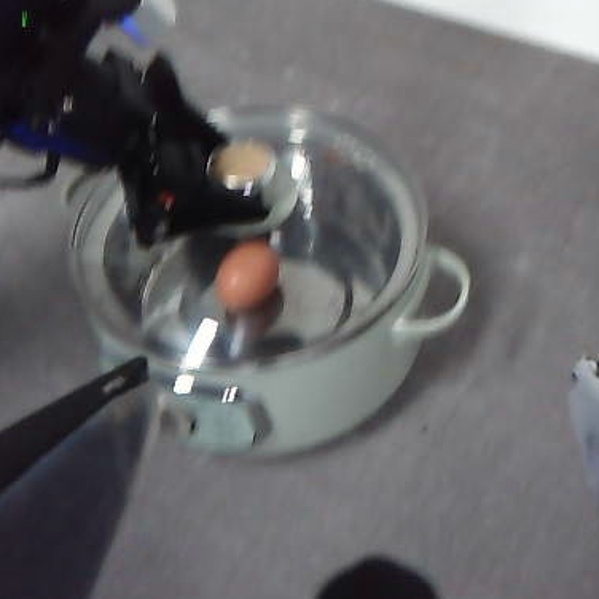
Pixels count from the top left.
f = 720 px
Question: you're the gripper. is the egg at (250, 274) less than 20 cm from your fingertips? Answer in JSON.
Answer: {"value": false}

